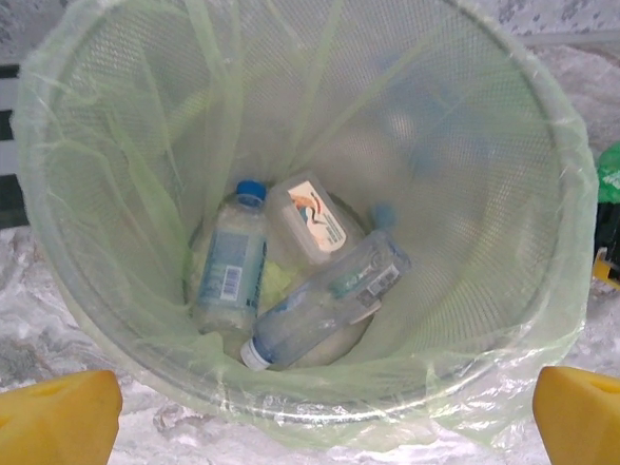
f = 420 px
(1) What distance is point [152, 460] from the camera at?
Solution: ~38.1cm
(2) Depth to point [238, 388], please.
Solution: ~15.2cm
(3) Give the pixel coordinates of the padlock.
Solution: The camera can't see the padlock from here.
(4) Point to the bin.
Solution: [504, 141]
